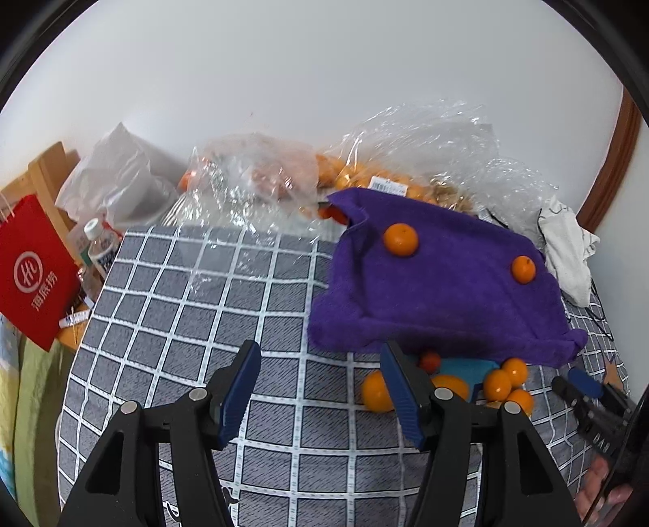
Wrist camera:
Is the point at 406,320 at a shallower depth than the point at 440,112?
Yes.
Verify: the point at 196,123 has smaller depth from the camera than the point at 474,273.
No.
What depth does the camera see the point at 404,307 at? Use a full sentence.
The depth of the point at 404,307 is 24.5 cm.
Of the two, the point at 140,346 and the point at 285,97, which is closest to the camera? Use a full sentence.
Between the point at 285,97 and the point at 140,346, the nearer to the camera turns out to be the point at 140,346.
